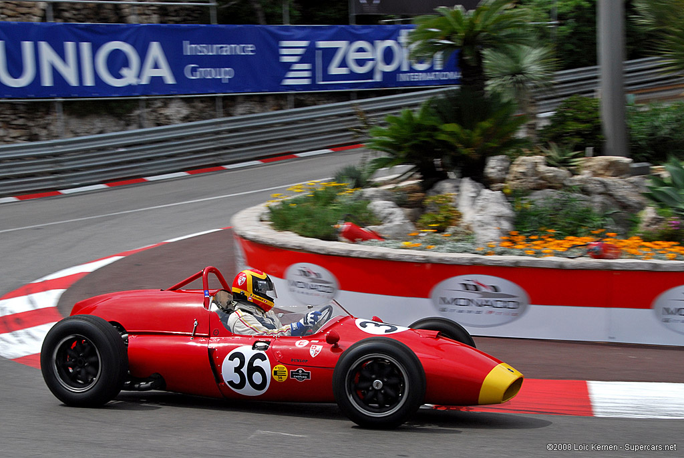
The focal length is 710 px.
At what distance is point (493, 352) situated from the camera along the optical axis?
273 inches

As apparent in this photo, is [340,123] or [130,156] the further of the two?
[340,123]

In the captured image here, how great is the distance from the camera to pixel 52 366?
537 centimetres

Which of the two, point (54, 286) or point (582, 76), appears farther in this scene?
point (582, 76)

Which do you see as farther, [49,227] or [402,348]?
[49,227]

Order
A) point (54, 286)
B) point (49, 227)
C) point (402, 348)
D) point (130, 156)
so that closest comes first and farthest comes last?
1. point (402, 348)
2. point (54, 286)
3. point (49, 227)
4. point (130, 156)

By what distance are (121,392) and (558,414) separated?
3592 millimetres

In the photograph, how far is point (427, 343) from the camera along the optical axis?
201 inches

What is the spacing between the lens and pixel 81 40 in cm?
1628

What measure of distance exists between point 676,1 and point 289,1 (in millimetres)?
13654

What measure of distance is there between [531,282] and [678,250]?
173cm

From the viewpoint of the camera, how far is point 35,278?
9.88 m

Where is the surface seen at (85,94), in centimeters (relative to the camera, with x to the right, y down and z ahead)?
(-602, -316, 1667)

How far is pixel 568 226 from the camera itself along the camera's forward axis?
891 cm

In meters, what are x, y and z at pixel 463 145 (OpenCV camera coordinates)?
(1.62, -1.10, 9.43)

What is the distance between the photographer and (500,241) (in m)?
8.44

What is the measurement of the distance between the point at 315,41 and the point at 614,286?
14.1 meters

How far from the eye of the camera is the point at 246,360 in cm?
522

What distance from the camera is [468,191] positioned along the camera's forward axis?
9.37 m

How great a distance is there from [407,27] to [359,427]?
1736 centimetres

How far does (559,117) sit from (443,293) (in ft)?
17.2

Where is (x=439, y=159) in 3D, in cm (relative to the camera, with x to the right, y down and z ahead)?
(139, -98, 1009)

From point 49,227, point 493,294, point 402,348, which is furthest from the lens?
point 49,227
